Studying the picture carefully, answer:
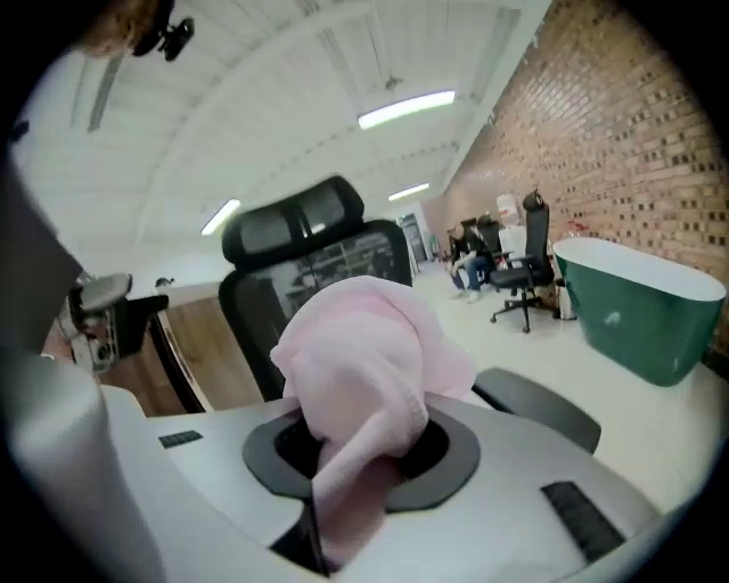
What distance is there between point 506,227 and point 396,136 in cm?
232.5

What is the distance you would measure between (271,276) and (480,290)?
2.782m

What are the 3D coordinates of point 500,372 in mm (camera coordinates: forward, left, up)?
(262, -255, -153)

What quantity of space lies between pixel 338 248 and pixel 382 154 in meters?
3.570

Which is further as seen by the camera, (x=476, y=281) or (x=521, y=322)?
(x=476, y=281)

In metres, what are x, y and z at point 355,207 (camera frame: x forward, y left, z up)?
(0.365, 0.026, 0.194)

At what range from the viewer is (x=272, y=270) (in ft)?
1.298

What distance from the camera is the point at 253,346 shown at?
382 millimetres

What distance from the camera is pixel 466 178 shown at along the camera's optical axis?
9.716 ft

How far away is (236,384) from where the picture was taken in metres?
0.704

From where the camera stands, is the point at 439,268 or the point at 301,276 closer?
the point at 301,276

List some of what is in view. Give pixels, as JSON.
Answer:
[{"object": "pink cloth", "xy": [359, 388]}]

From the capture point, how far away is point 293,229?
385 millimetres

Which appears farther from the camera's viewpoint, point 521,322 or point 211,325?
point 521,322

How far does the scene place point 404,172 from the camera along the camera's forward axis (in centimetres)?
375.6

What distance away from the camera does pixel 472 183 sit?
2.838m

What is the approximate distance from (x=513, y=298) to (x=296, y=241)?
2.327 meters

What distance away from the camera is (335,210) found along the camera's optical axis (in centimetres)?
37.0
